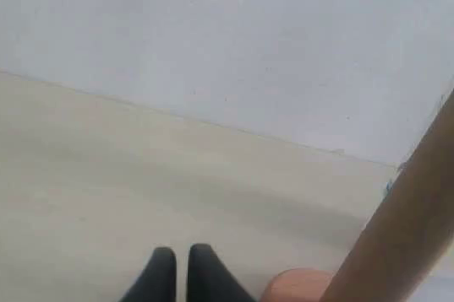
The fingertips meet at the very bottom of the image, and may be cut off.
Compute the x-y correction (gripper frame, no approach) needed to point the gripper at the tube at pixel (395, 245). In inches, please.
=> Right: 5.2 in, down: 2.2 in
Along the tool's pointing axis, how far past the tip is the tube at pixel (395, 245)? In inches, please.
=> 5.2 in
